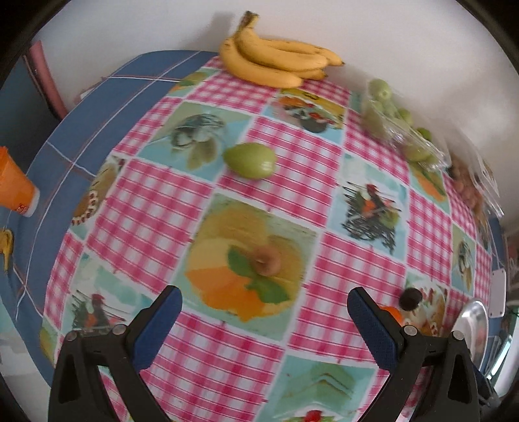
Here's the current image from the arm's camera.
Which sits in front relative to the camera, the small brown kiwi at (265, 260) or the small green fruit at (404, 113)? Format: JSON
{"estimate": "small brown kiwi"}
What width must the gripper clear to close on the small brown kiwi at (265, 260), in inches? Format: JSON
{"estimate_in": 1.0}
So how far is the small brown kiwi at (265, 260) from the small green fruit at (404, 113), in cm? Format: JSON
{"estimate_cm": 36.8}
